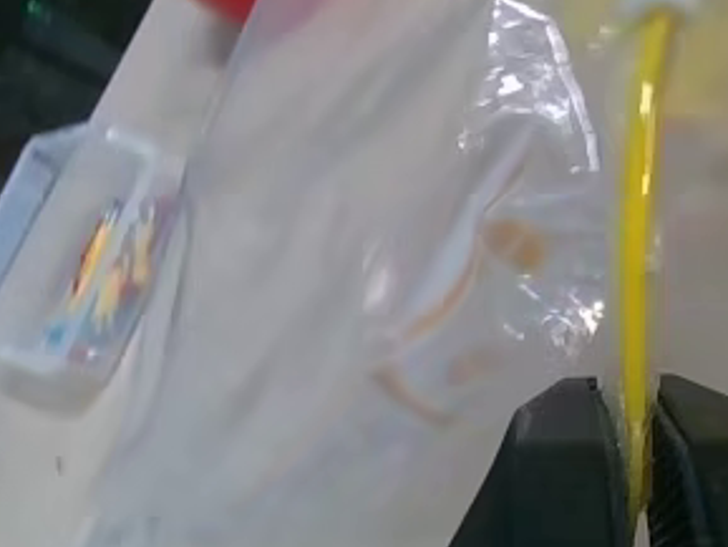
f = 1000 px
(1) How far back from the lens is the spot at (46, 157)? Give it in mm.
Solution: 515 millimetres
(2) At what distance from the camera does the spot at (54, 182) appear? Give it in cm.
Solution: 52.4 centimetres
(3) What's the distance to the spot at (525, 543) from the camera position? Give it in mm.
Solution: 67 millimetres
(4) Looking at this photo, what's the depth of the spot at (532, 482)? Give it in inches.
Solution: 2.9 inches
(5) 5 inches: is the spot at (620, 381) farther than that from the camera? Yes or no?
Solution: no
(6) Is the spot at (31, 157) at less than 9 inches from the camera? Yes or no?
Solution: no
